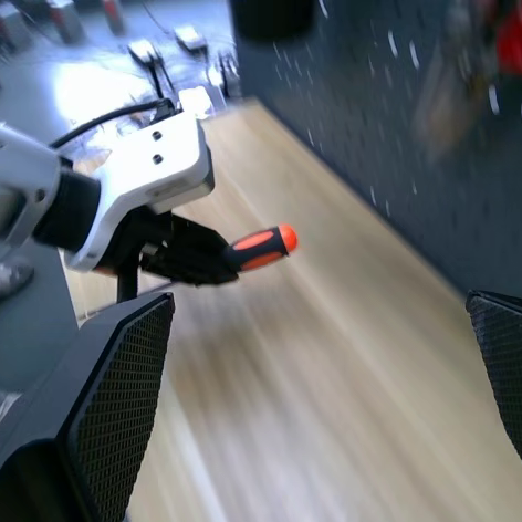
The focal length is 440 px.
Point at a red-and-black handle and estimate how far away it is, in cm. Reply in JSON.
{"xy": [263, 248], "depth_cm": 31.6}
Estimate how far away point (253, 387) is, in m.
0.319
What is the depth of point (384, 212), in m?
0.417
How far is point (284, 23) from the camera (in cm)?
30.4
